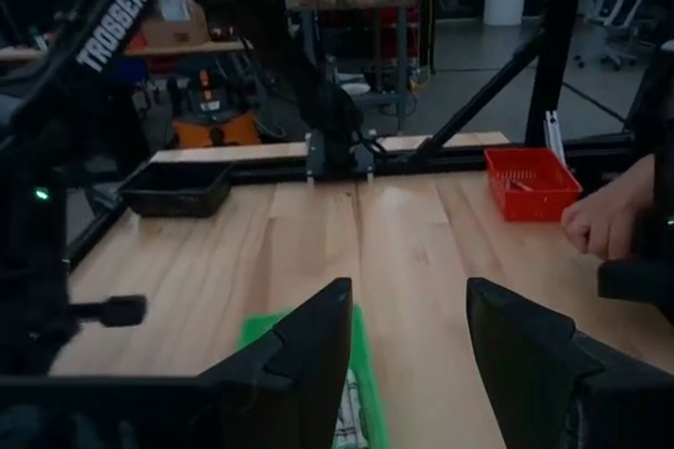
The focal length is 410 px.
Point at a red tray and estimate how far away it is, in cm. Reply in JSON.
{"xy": [548, 197], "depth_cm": 58.7}
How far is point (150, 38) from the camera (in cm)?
224.0
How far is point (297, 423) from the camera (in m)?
0.06
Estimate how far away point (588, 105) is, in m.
3.34
